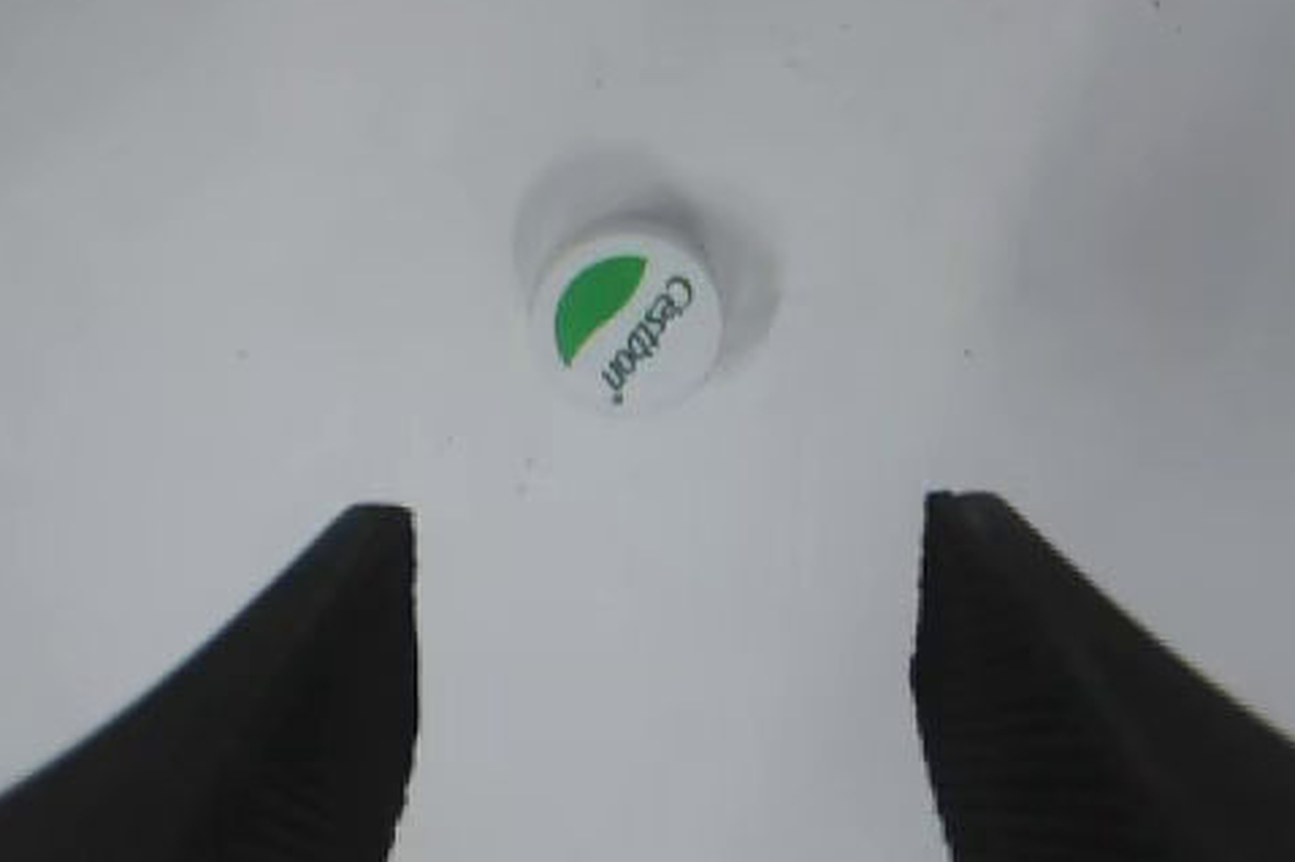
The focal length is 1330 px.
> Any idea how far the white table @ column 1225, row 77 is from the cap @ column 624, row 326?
99 mm
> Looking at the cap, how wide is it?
27 mm
